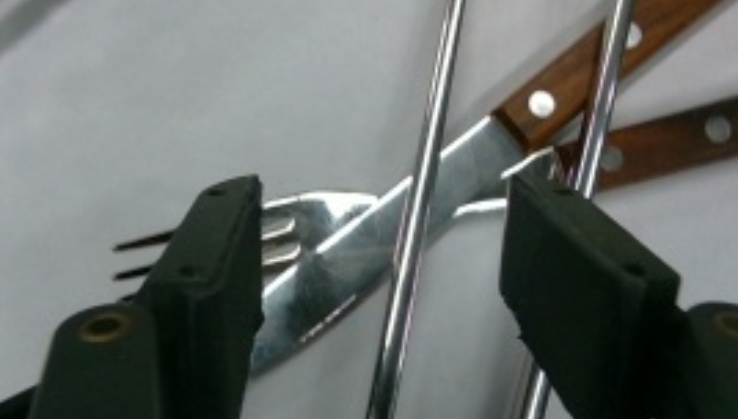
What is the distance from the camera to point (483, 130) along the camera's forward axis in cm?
14.4

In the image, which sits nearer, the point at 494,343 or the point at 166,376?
the point at 166,376

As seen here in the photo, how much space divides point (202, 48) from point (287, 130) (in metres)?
0.031

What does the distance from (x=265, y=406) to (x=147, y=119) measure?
0.076 m

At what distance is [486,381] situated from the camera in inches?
5.72

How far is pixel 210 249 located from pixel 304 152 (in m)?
0.072

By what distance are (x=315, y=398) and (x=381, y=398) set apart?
16 mm

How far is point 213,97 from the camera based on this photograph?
0.488 ft

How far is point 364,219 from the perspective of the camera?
145 millimetres

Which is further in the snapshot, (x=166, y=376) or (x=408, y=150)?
(x=408, y=150)

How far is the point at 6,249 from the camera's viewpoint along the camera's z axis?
0.468 ft

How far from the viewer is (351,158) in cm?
14.9

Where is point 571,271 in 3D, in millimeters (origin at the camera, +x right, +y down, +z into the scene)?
(27, 8, 83)

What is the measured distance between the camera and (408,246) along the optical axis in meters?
0.142

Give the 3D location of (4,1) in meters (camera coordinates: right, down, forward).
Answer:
(-0.096, -0.055, 0.148)

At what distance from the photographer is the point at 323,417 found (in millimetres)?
143

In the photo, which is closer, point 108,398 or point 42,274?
point 108,398

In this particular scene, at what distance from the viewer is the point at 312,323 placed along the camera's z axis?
138 millimetres

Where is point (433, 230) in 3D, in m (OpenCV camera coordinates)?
(0.015, 0.005, 0.142)

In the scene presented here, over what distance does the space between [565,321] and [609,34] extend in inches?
3.46

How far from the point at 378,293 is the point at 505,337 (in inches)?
1.26
